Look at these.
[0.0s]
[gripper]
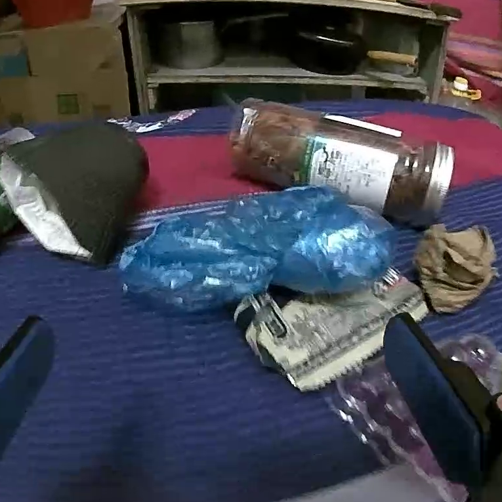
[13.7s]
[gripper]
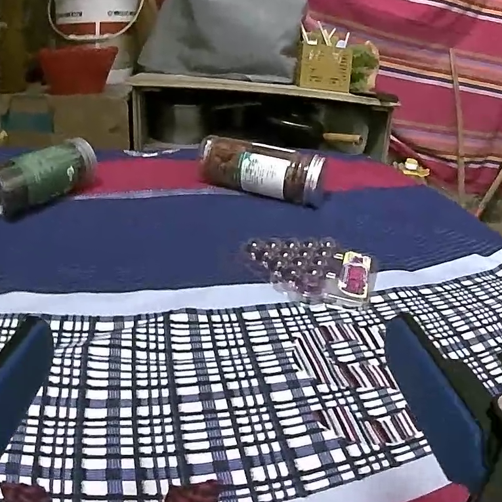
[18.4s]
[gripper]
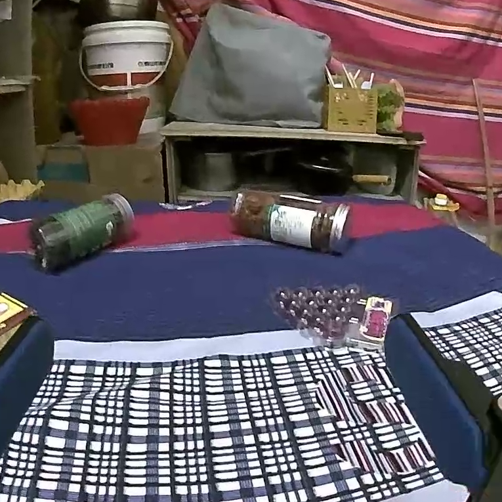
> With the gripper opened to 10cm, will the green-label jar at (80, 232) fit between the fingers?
Yep.
